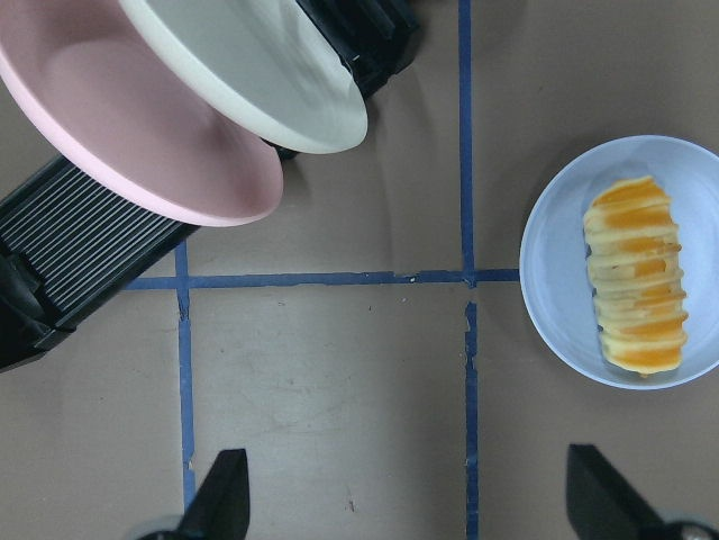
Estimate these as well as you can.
The direct distance between the point at (361, 485) and the plate @ (552, 260) works out to 249 mm.
The distance between the lens and the point at (361, 485) is 444 mm.
From the lens, the plate @ (552, 260) is about 428 mm away.
The bread @ (637, 277) is at a depth of 388 mm.
The distance between the lens and the point at (546, 161) is 430 mm.
